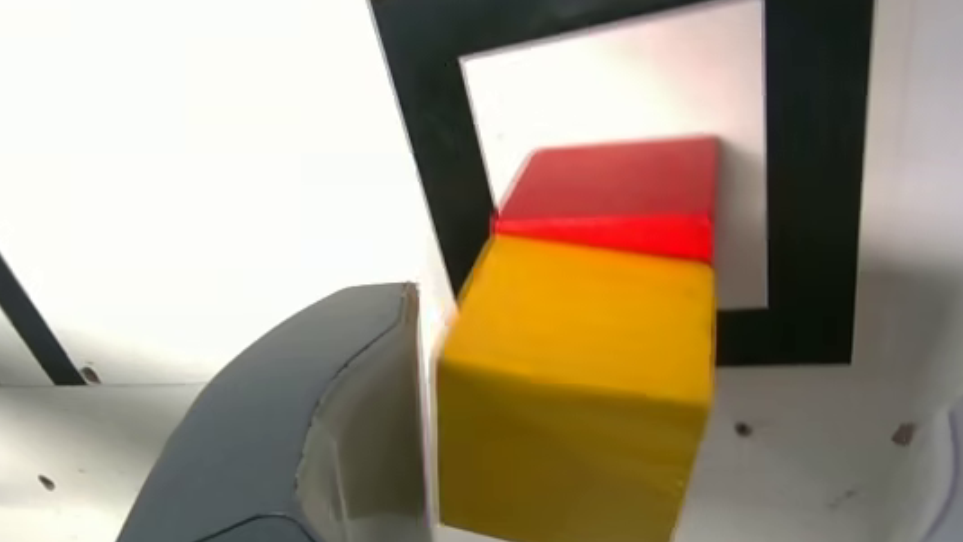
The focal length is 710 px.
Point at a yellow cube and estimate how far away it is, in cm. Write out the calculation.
Location: (573, 373)
Opposite edges: (440, 364), (705, 425)
Apparent span = sqrt((705 - 440)**2 + (425 - 364)**2) = 272 px
True span ~ 4.0 cm
Depth = focal length * true span / apparent span = 710 * 4.0 / 272 = 10.4 cm
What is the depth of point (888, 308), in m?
0.16
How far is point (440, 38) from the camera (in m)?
0.16
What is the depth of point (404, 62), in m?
0.16
